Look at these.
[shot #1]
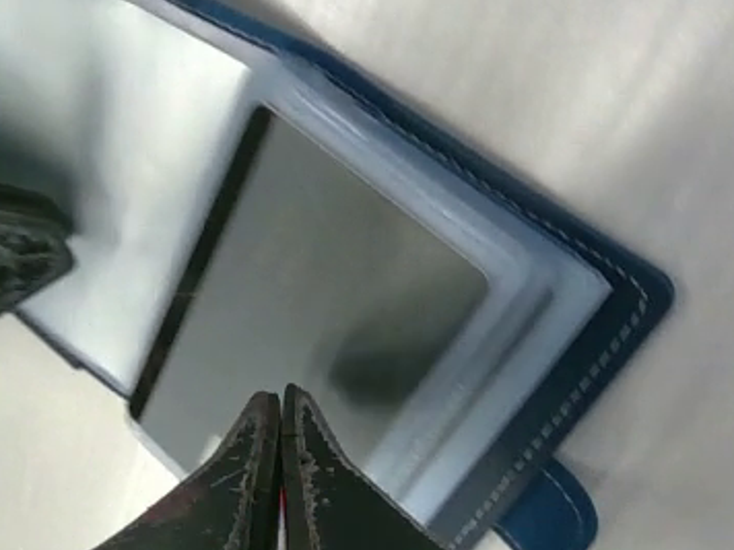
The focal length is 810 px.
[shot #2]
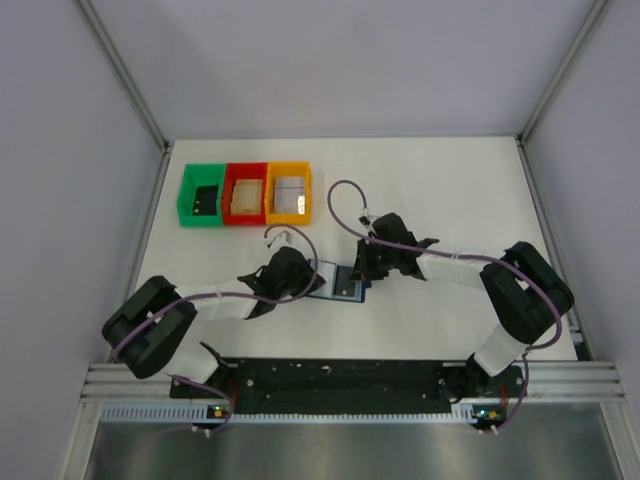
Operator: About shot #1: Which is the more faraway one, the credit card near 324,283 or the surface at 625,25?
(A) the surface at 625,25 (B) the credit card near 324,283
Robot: (B)
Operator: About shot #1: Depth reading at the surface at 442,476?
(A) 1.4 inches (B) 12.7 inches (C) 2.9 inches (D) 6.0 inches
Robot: (D)
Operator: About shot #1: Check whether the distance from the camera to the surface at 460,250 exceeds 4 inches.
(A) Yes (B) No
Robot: (A)
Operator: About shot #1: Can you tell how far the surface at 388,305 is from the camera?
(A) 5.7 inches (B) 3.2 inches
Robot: (A)
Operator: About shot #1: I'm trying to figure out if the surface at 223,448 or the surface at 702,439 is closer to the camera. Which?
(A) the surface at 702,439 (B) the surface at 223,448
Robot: (B)
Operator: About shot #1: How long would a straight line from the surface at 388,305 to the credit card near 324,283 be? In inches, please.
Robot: 0.5 inches.
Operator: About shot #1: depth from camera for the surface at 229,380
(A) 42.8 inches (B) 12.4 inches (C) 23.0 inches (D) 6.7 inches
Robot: (D)
